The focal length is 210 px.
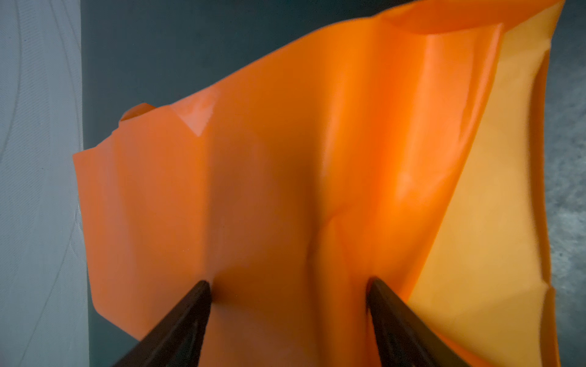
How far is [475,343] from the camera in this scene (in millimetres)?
109

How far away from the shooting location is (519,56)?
8.7cm

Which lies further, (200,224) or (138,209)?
(138,209)

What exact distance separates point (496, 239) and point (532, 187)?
0.086 ft

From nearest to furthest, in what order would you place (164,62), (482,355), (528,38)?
(528,38), (482,355), (164,62)

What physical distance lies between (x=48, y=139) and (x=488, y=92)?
1.667 feet

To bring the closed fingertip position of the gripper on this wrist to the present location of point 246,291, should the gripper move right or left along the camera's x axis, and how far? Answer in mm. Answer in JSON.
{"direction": "left", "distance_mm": 18}

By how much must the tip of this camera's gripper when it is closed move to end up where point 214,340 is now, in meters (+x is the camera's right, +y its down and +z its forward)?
(-0.035, 0.022, 0.003)

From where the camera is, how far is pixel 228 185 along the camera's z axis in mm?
91

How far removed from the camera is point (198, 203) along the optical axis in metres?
0.099

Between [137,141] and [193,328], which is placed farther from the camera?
[137,141]

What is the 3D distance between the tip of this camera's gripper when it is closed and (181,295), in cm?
6.0

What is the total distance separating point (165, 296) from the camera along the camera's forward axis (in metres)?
0.116

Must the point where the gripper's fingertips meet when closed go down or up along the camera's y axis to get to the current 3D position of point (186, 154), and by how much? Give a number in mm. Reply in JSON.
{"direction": "up", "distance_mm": 61}

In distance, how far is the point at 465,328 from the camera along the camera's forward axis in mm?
110

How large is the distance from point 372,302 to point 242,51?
18.5cm

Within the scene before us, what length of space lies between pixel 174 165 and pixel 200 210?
0.085 ft

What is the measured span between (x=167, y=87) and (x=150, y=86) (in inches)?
1.31

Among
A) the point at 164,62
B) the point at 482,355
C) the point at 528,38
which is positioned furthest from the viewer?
the point at 164,62

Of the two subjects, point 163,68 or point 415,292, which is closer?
point 415,292

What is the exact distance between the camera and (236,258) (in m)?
0.089

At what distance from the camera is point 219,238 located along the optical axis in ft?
0.307

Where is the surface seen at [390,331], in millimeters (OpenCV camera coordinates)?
(39, 55, 78)

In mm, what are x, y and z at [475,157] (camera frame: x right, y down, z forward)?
(88, -9, 98)

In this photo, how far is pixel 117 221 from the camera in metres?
0.138

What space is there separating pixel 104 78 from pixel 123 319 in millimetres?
299

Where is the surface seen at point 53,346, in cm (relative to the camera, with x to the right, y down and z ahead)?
(-41.9, 28.1, 36.3)
